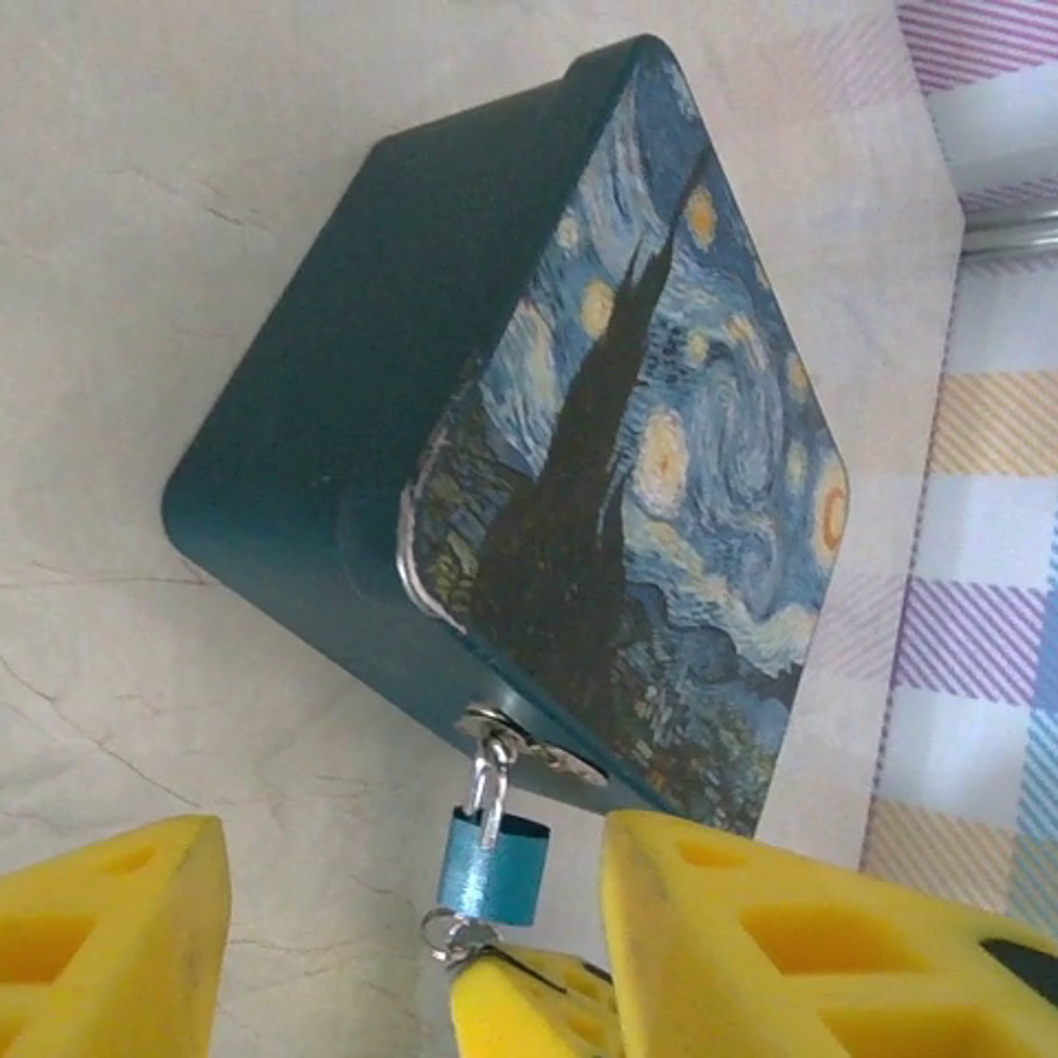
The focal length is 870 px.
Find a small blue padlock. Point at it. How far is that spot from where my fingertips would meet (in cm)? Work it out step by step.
Where the fingertips would meet: pixel (413, 859), depth: about 9.3 cm
Small blue padlock: pixel (494, 858), depth: about 20.9 cm
Ahead = object depth - fingertip depth = 20.9 - 9.3 = 11.6 cm
Right of the fingertips: about 2.1 cm
Down from the fingertips: about 4.4 cm
Total distance = sqrt(ahead^2 + right^2 + down^2) = sqrt(11.6^2 + 2.1^2 + 4.4^2) = 12.6 cm
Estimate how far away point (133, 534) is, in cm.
17.9
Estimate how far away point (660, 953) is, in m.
0.076
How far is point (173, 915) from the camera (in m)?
0.074
